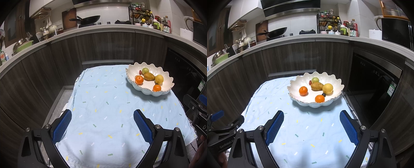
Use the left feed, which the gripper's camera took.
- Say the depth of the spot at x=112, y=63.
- Its depth is about 85.0 cm.
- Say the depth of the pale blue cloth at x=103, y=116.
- Its depth is about 28.6 cm.
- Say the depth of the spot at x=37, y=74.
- Its depth is about 60.0 cm.
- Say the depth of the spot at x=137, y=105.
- Its depth is about 30.7 cm.
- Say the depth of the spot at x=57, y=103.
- Its depth is about 97.2 cm.
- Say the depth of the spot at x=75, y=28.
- Its depth is about 99.3 cm.
